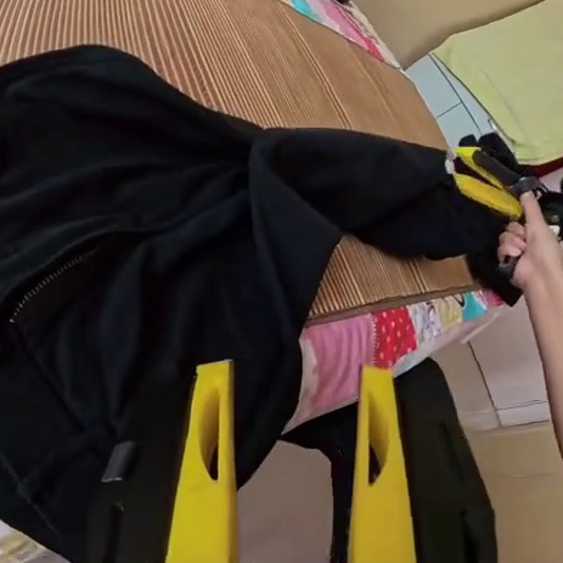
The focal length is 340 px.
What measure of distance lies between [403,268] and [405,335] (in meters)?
0.135

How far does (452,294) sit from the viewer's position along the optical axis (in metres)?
0.743

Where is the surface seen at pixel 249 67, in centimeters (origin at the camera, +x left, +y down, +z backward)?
(6.1, -40.4, -59.4)

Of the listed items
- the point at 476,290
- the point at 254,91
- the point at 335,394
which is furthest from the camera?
the point at 476,290

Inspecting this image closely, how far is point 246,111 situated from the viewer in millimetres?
520

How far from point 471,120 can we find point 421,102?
3.982 ft

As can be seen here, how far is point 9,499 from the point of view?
0.502 ft

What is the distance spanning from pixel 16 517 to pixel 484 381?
329.3cm

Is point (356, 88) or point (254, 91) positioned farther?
point (356, 88)

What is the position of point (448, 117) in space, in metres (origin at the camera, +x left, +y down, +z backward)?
(-1.185, -1.285, -2.292)

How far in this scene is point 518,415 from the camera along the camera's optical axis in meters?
2.437

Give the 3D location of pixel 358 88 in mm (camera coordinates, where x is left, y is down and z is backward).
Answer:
(-202, -558, -905)

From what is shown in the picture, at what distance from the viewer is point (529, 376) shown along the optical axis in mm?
2361

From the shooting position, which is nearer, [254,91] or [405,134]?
[254,91]

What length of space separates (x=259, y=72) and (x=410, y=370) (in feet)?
2.031

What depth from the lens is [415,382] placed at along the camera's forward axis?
22.08 inches

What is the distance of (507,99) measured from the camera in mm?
1997

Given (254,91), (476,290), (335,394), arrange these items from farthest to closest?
(476,290), (254,91), (335,394)

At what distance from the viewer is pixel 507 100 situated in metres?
1.999

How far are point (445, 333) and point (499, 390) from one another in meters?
2.618

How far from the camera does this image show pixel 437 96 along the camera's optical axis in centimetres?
232.4

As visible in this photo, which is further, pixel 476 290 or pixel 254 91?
pixel 476 290

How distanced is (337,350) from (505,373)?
2.908 meters
